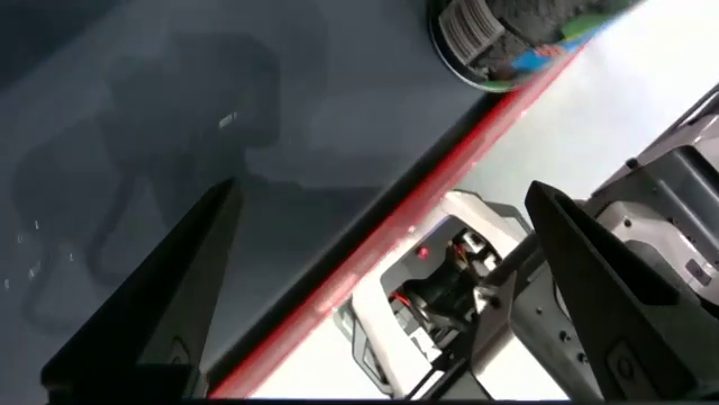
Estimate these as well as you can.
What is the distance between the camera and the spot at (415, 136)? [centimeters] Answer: The depth at the spot at (415, 136) is 17.6 centimeters.
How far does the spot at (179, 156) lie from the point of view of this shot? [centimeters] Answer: The spot at (179, 156) sits 15.7 centimeters from the camera.
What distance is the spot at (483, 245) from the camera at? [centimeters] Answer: The distance from the camera to the spot at (483, 245) is 101.9 centimeters.
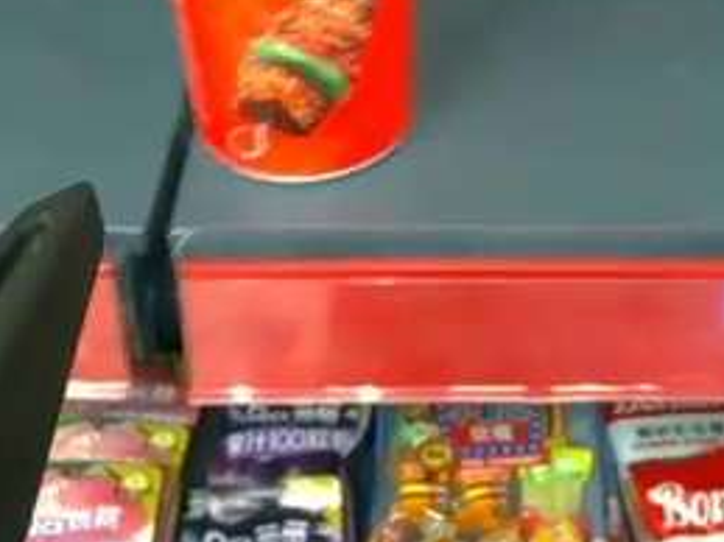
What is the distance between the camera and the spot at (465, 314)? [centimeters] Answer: The depth at the spot at (465, 314) is 24.3 centimeters.
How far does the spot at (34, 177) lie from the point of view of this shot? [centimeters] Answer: The spot at (34, 177) sits 26.7 centimeters from the camera.
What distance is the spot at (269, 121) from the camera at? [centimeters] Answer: The distance from the camera to the spot at (269, 121) is 24.9 centimeters.
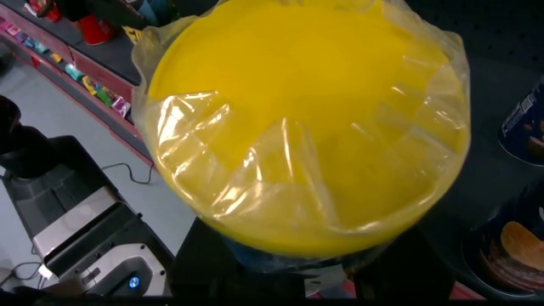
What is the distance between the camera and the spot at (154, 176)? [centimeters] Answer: The depth at the spot at (154, 176) is 149.5 centimeters.
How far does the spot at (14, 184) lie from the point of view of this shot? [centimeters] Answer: The spot at (14, 184) sits 52.8 centimeters from the camera.
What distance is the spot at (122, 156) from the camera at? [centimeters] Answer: The distance from the camera to the spot at (122, 156) is 160.3 centimeters.
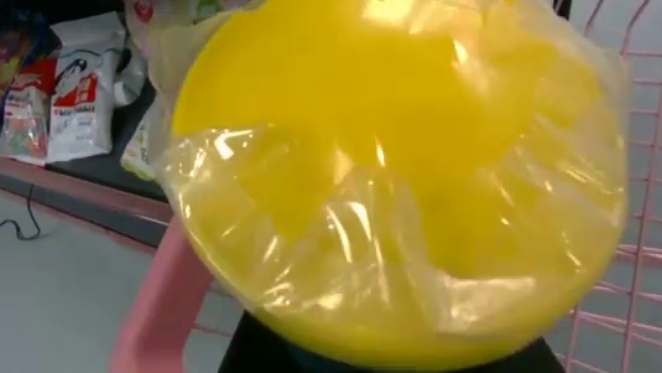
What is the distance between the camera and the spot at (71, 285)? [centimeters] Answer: The depth at the spot at (71, 285) is 124.1 centimeters.
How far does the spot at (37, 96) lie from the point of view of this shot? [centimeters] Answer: The spot at (37, 96) sits 62.4 centimeters from the camera.
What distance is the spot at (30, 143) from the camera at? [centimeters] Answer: The distance from the camera to the spot at (30, 143) is 63.4 centimeters.
